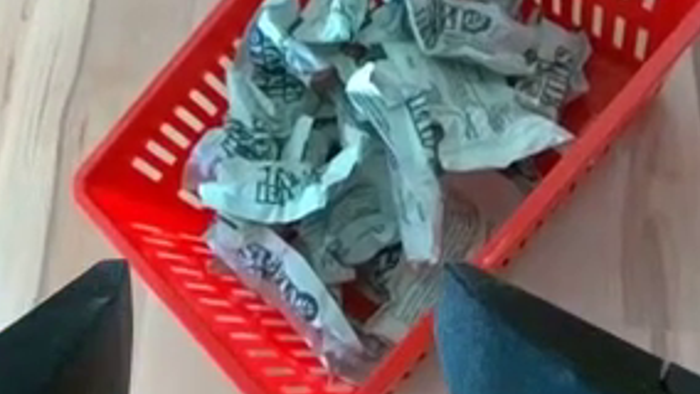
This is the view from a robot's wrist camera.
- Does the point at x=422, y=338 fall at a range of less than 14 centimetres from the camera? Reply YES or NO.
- NO.
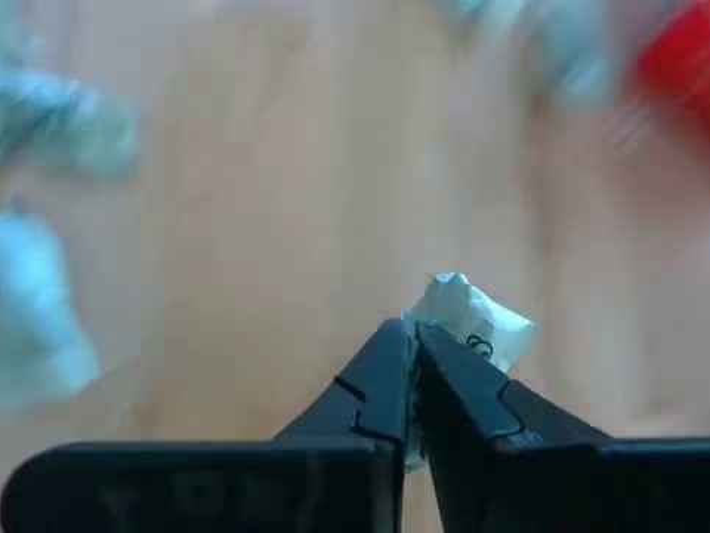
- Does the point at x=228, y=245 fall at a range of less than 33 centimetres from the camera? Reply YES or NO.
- YES.
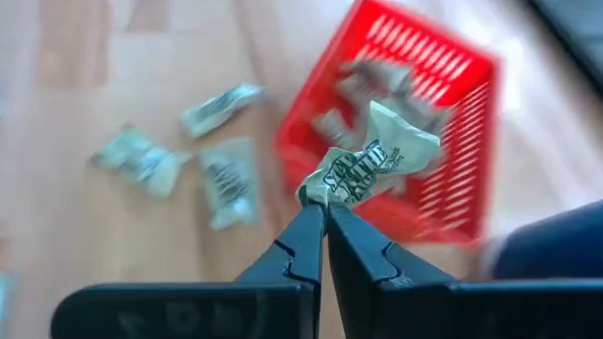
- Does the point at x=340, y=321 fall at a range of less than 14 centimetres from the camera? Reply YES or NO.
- NO.
